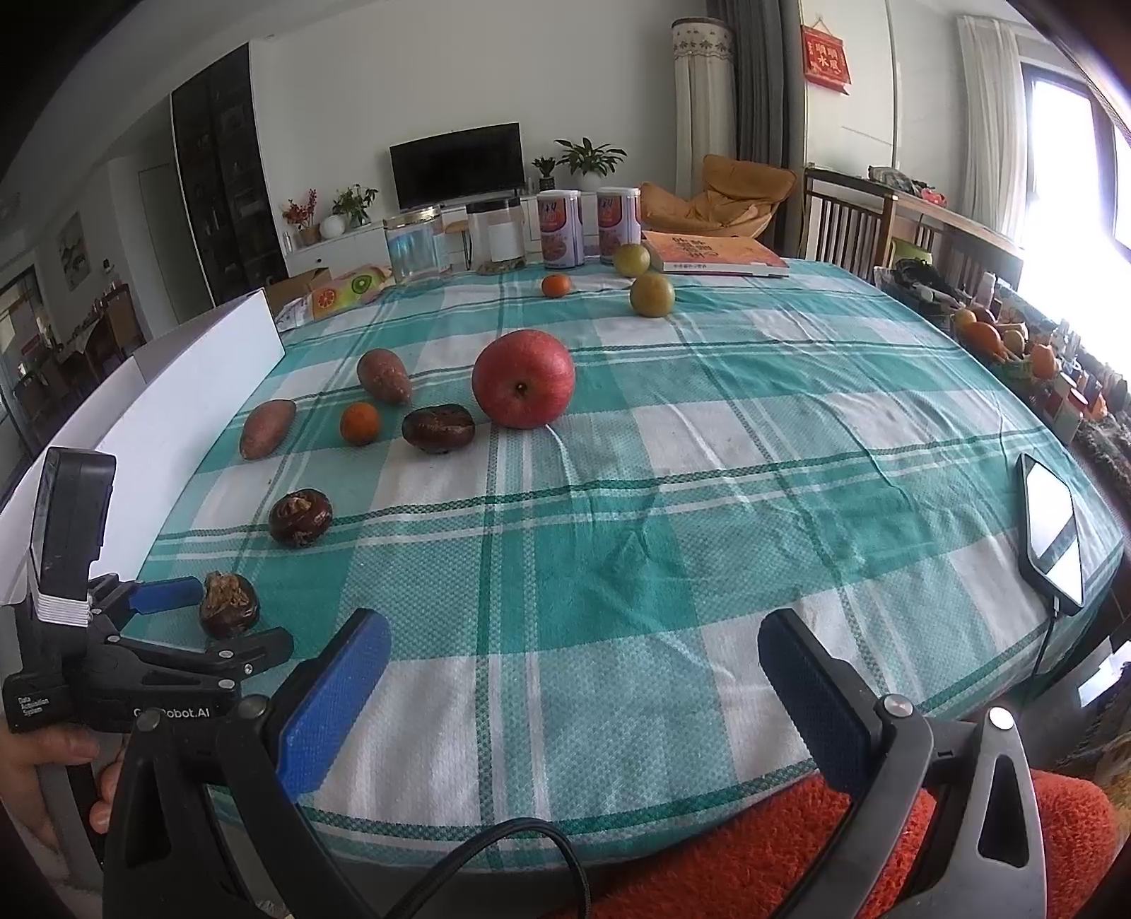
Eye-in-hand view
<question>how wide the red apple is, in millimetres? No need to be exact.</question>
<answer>67 millimeters.</answer>
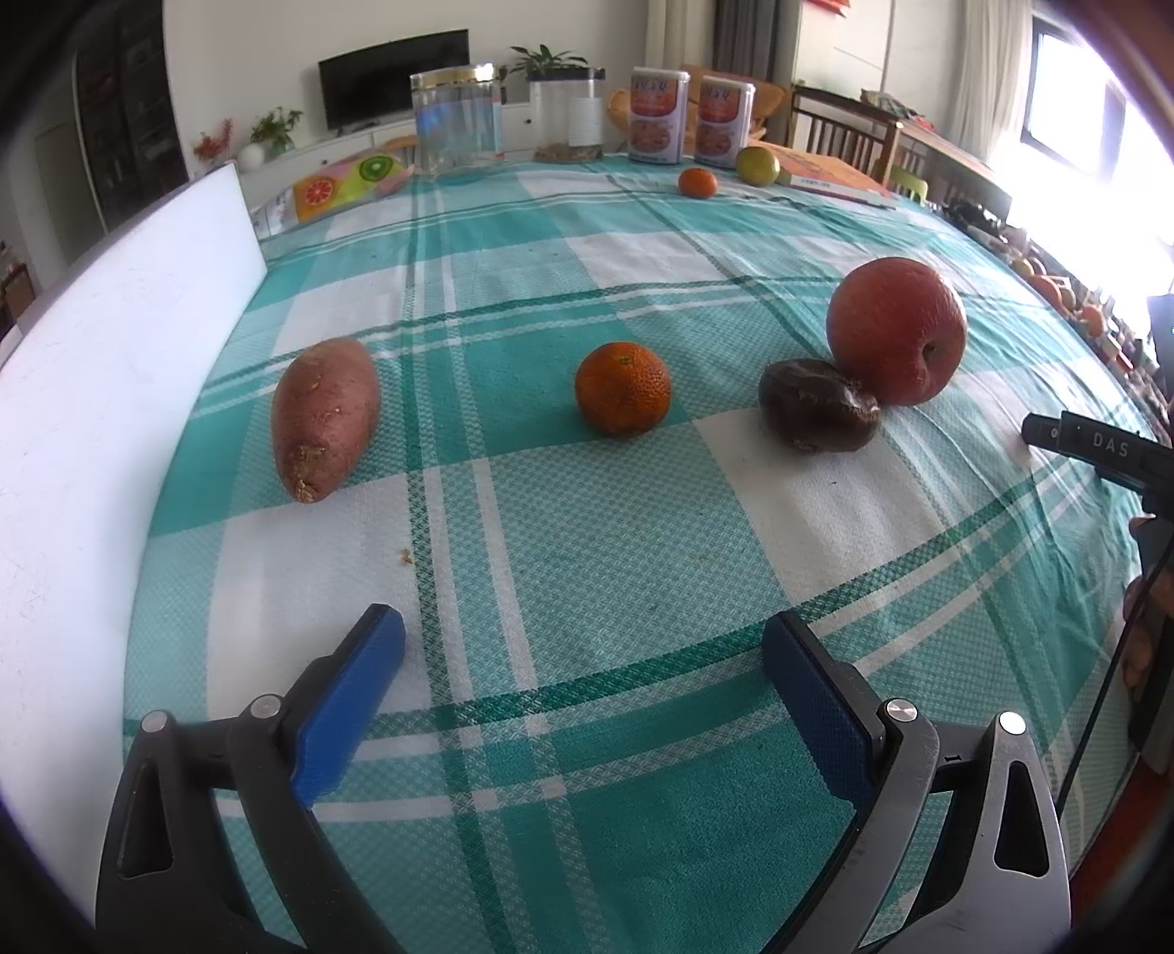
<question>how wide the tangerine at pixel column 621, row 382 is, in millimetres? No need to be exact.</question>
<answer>31 millimeters.</answer>
